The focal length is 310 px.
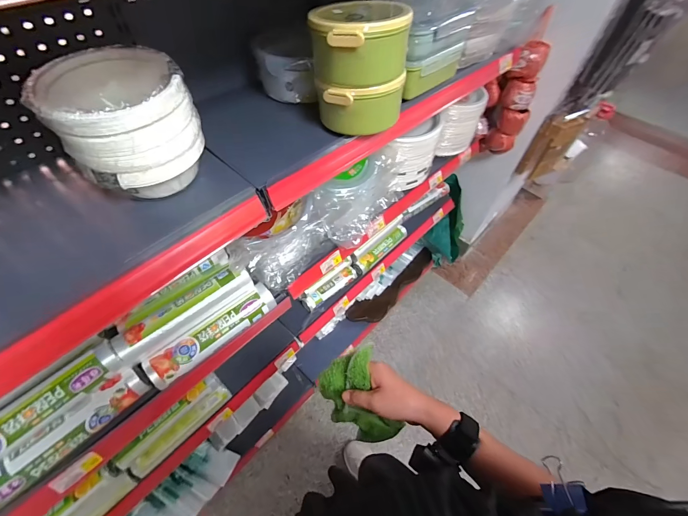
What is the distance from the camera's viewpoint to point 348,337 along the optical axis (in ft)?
4.38

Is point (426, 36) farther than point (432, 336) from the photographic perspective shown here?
No

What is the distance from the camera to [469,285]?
5.495 ft

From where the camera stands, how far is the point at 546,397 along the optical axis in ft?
4.38

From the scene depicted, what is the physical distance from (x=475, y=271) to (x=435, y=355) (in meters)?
0.54

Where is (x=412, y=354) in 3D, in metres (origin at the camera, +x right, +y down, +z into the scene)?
(0.326, 0.460, 1.492)

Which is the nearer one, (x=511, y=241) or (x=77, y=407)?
(x=77, y=407)

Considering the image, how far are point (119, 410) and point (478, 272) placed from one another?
1659 mm

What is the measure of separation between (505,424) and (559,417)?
215mm

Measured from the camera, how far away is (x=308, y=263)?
0.75 metres

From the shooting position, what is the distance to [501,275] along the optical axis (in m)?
1.69

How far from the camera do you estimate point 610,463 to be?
119.5cm

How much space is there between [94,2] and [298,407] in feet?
4.16

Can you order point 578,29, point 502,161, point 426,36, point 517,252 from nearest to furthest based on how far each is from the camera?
point 426,36 → point 578,29 → point 502,161 → point 517,252

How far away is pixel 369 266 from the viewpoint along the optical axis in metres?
1.08

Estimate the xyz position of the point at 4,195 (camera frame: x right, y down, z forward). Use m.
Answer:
(-0.499, -0.092, 0.460)

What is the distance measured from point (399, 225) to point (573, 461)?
1.15m

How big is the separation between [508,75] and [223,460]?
1567 mm

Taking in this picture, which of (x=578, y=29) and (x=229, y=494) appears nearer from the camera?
(x=578, y=29)

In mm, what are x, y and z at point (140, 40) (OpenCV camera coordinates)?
(-328, -351, 504)

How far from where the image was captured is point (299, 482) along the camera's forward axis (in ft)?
3.75

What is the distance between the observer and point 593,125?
1.73 metres

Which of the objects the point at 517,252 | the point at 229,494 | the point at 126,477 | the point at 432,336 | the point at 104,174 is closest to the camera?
the point at 104,174
